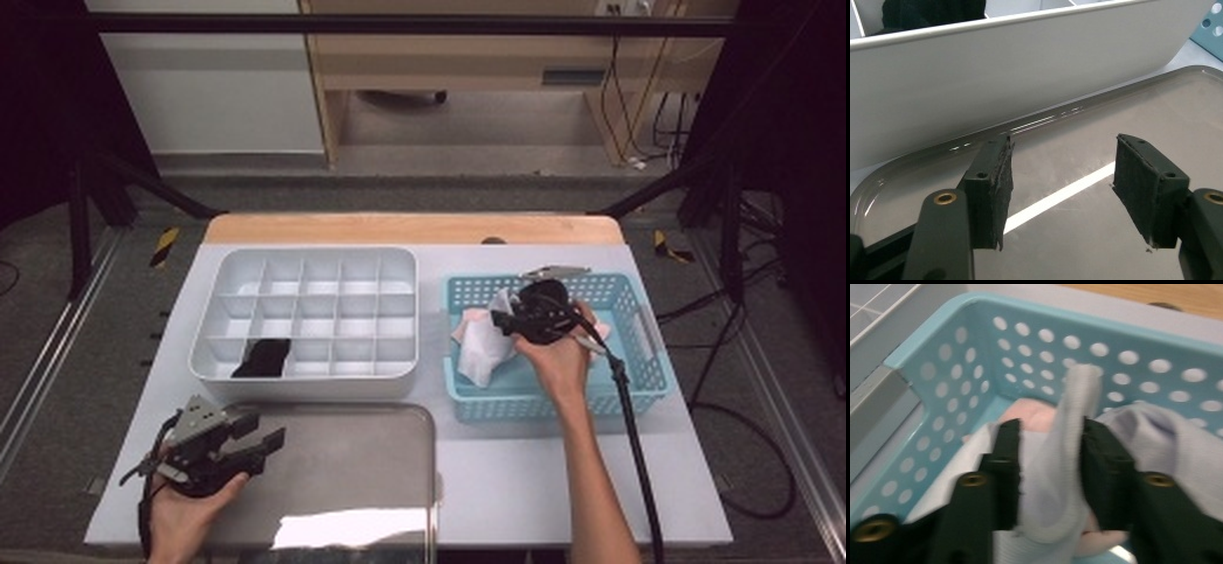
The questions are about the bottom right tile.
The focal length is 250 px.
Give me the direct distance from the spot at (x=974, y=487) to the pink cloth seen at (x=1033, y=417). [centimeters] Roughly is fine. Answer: 11 cm
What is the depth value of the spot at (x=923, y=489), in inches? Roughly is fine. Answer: 6 in
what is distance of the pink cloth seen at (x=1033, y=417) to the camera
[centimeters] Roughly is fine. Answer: 18 cm
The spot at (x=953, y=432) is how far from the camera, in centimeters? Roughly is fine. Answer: 17 cm
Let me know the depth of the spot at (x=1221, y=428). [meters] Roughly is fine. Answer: 0.13 m
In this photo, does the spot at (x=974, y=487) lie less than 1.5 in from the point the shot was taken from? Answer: nope
